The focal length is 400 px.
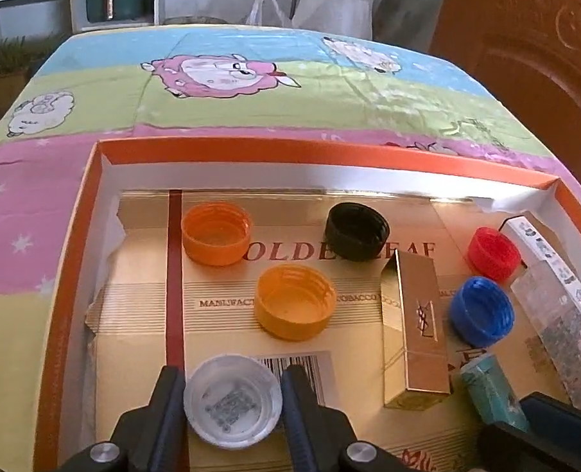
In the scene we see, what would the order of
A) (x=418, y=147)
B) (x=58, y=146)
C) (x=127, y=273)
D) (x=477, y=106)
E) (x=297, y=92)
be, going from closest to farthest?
(x=127, y=273) < (x=58, y=146) < (x=418, y=147) < (x=297, y=92) < (x=477, y=106)

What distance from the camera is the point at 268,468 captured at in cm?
10.4

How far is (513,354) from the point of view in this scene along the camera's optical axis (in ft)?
0.509

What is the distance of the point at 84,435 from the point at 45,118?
0.763ft

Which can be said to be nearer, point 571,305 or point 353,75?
point 571,305

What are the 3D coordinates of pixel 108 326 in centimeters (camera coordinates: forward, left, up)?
(12.6, 6.4, -3.1)

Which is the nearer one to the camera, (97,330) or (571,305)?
(97,330)

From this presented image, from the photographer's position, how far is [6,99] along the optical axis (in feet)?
4.189

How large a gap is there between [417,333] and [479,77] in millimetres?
849

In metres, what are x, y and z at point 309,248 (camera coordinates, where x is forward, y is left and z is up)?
(0.179, -0.008, -0.006)

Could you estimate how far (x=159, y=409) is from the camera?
8.9 centimetres

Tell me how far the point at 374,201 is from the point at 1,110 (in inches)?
68.87

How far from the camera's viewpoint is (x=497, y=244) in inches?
7.80

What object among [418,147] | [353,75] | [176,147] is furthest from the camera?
[353,75]

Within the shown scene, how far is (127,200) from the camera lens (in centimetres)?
18.0

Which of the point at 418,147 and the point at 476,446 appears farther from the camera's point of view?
the point at 418,147

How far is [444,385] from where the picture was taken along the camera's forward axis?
11.9 cm

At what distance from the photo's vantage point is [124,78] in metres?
0.293

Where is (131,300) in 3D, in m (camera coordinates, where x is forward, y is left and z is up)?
(0.137, 0.059, -0.024)

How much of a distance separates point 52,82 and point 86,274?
9.74 inches

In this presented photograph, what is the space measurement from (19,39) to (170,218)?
1873 mm

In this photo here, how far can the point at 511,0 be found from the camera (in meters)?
0.621

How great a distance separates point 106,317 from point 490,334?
0.154m
